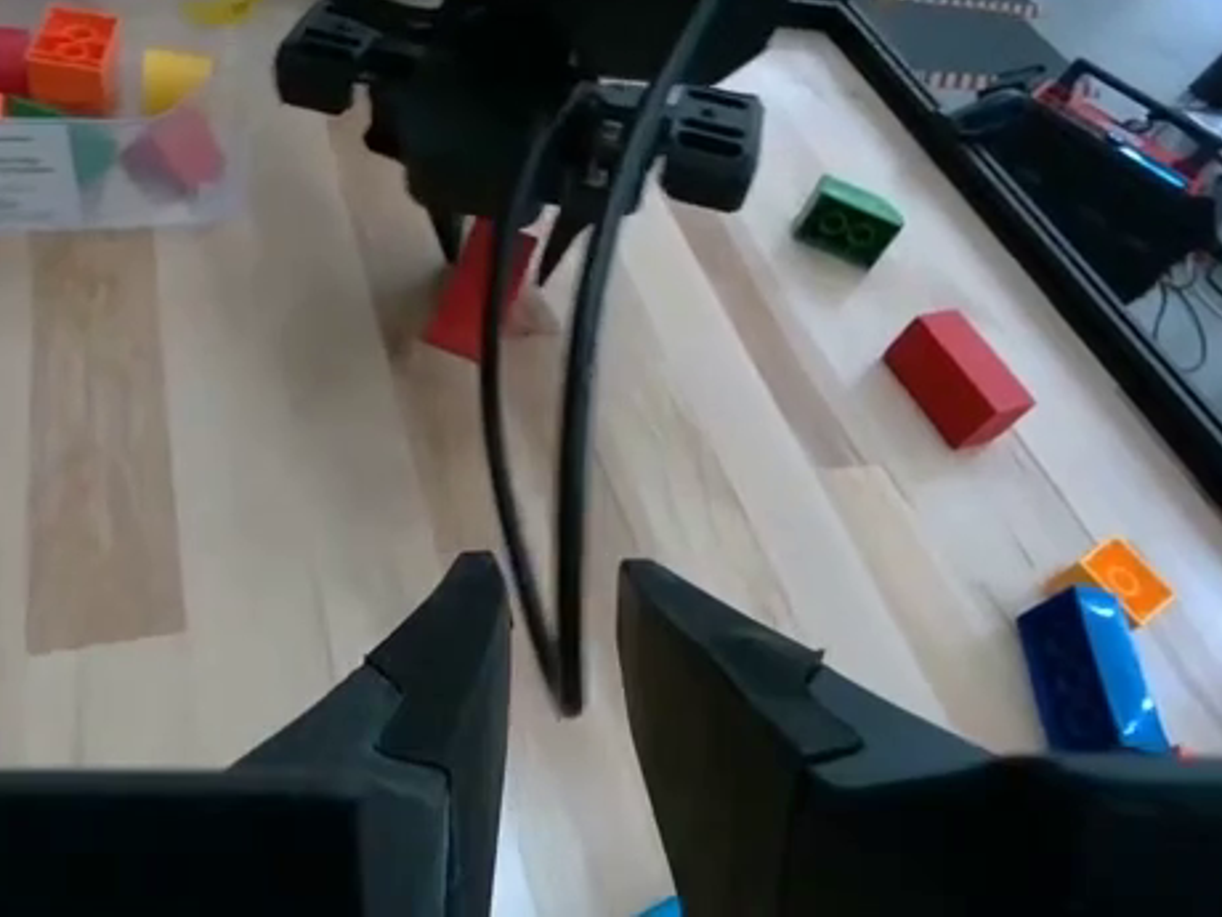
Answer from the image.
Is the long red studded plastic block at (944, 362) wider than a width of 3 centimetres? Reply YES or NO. YES
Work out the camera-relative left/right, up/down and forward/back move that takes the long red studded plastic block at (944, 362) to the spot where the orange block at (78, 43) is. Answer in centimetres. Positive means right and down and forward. (-40.0, -14.2, -1.9)
